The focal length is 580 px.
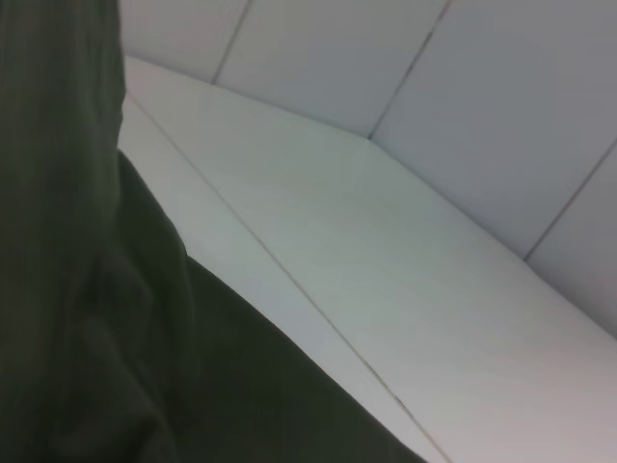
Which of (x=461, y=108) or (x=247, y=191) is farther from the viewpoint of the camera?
(x=461, y=108)

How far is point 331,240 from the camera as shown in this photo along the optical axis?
22.73 inches

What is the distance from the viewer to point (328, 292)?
47.2 cm

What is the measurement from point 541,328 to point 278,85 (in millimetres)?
538

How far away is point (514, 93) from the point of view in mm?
959

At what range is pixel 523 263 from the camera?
922mm

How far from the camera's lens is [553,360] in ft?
2.033

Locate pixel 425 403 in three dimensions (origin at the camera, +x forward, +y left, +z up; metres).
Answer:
(0.401, -0.076, -0.116)

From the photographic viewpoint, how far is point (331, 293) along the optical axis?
47.2 centimetres

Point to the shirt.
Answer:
(107, 309)

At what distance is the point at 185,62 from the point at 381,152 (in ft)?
1.381

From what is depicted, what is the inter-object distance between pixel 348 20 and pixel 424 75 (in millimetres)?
205

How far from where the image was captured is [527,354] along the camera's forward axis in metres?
0.593

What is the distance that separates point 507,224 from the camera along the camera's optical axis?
956 mm

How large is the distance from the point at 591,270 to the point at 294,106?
530mm

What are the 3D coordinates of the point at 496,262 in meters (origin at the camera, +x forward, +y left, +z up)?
(0.849, -0.263, -0.042)

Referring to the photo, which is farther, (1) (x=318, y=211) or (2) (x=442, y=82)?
(2) (x=442, y=82)

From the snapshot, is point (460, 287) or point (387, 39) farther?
point (387, 39)
